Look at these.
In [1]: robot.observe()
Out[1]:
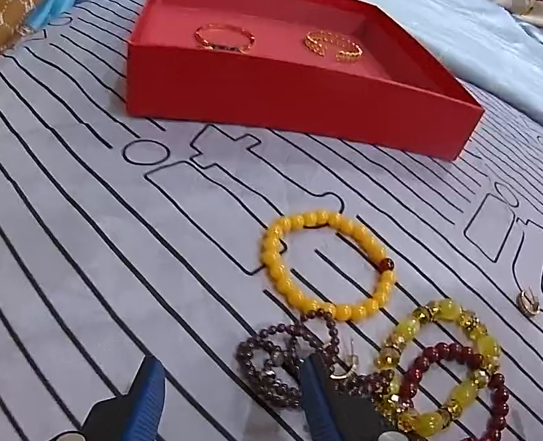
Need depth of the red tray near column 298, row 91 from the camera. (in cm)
roughly 23.6 cm

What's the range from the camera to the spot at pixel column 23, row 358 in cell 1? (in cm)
roughly 12.2 cm

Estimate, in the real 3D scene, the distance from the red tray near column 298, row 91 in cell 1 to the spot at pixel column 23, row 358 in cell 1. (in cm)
roughly 20.0 cm

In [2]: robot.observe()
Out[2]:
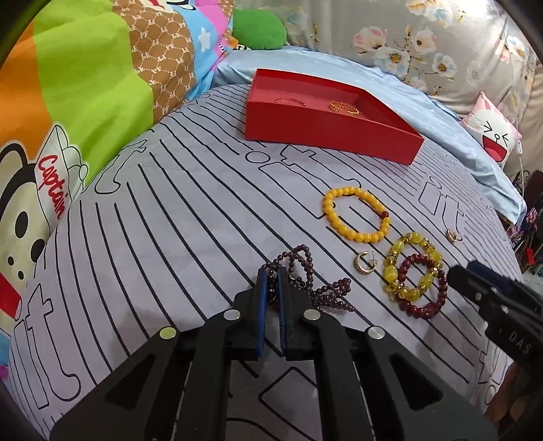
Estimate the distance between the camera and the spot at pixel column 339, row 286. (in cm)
roughly 12.6 cm

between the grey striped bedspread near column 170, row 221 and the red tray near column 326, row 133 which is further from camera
the red tray

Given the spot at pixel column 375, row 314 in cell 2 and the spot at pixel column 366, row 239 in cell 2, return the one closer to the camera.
the spot at pixel column 375, row 314 in cell 2

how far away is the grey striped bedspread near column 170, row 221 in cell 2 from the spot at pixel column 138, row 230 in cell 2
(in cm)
roughly 2.6 cm

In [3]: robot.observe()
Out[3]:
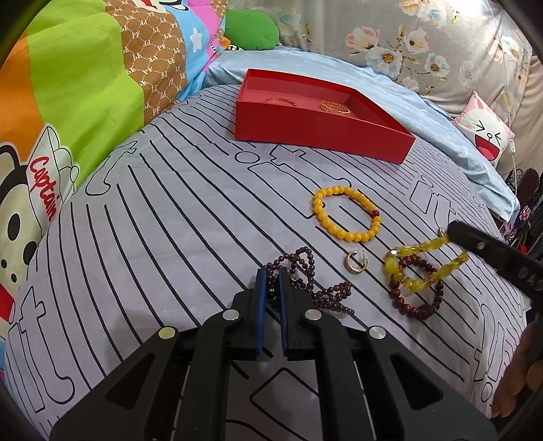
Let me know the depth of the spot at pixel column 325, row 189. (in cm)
roughly 18.5 cm

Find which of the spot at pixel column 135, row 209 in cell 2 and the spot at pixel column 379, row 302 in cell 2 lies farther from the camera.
the spot at pixel column 135, row 209 in cell 2

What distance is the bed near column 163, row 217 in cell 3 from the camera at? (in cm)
roughly 14.5 cm

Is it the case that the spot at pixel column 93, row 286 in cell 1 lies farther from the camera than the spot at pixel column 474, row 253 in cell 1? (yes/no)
no

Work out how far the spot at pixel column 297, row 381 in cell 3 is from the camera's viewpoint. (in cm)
roughly 9.0 cm

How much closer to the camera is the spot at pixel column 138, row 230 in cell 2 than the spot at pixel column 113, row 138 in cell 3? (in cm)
5.4 cm

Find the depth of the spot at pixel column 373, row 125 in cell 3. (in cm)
roughly 21.2 cm

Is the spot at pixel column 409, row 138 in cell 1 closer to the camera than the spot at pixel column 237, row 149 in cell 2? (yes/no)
no

